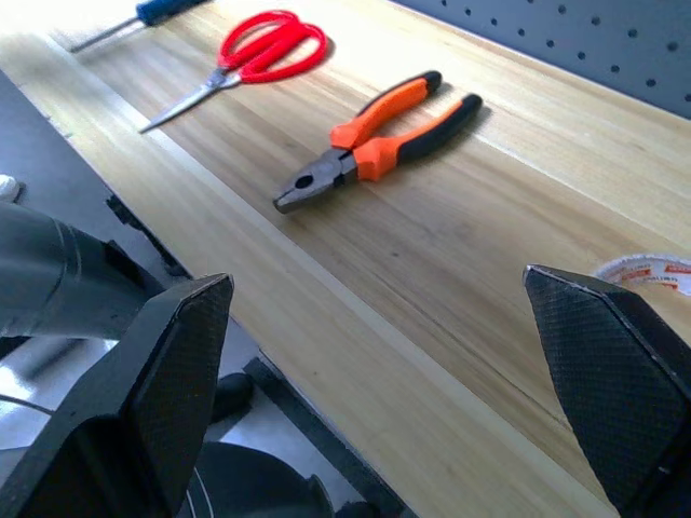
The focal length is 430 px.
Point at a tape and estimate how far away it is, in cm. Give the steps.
Pixel: (648, 271)
Endpoints: (642, 283), (646, 253)
Apparent size = sqrt((646 - 642)^2 + (283 - 253)^2) = 30 px
Actual size: about 1.5 cm
Depth = focal length * actual size / apparent size = 430 * 1.5 / 30 = 21.5 cm
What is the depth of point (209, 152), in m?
0.288
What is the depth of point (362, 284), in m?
0.218
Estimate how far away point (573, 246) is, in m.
0.219
